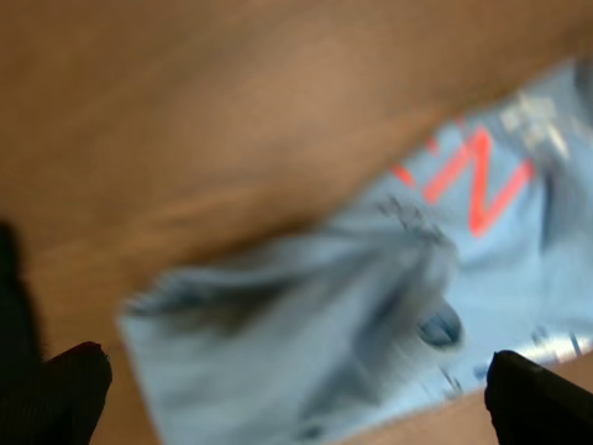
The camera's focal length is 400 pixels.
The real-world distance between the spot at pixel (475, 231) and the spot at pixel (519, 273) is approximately 4 cm.
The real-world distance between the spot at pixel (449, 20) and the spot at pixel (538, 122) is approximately 9 cm.
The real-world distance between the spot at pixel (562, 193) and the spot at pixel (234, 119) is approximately 22 cm.
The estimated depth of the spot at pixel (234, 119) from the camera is 26 cm.
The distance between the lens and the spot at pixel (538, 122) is 26 cm.
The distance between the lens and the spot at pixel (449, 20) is 25 cm.
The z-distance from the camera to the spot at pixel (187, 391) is 26 cm.
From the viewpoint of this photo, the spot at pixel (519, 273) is 26 cm away.
